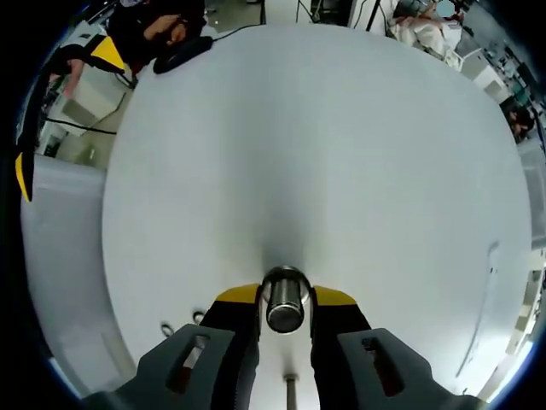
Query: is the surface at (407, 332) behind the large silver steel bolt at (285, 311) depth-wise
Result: yes
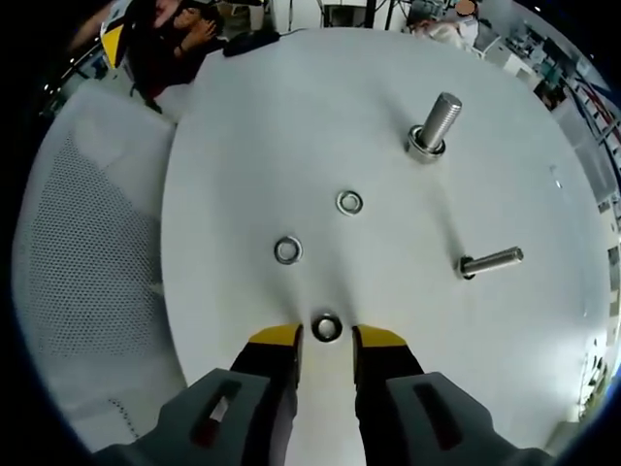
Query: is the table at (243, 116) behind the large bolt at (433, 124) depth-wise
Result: yes
